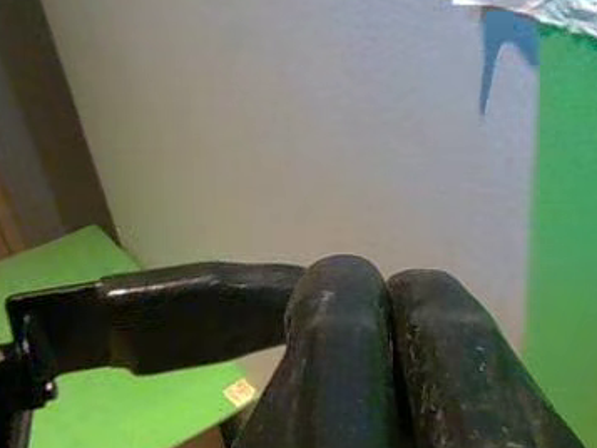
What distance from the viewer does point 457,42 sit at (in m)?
0.24

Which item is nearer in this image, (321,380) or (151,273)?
(321,380)

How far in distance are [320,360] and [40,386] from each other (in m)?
0.10

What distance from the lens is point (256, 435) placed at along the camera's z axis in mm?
67

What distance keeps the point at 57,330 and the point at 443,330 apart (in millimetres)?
106

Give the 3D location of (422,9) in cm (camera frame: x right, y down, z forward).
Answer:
(4.7, -8.0, 25.4)

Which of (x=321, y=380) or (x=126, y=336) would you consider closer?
(x=321, y=380)

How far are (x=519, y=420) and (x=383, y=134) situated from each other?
25.4 cm

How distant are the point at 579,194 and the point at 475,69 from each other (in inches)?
2.34

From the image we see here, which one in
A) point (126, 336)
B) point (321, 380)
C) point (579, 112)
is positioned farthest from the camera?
point (579, 112)

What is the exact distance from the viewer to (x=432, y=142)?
0.28 metres

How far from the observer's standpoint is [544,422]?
0.06 metres

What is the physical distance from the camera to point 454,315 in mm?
75

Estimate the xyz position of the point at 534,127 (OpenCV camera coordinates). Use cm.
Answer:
(7.9, -3.2, 22.5)

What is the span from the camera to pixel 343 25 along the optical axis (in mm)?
305

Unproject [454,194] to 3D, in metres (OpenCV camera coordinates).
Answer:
(0.064, -0.012, 0.276)

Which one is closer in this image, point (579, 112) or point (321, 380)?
point (321, 380)

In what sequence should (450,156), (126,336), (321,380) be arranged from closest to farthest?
1. (321,380)
2. (126,336)
3. (450,156)

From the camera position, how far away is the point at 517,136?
9.17 inches

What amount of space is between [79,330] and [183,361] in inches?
0.94

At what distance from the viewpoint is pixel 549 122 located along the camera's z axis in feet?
0.70

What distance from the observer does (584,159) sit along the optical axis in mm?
206

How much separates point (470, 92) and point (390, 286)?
0.566ft
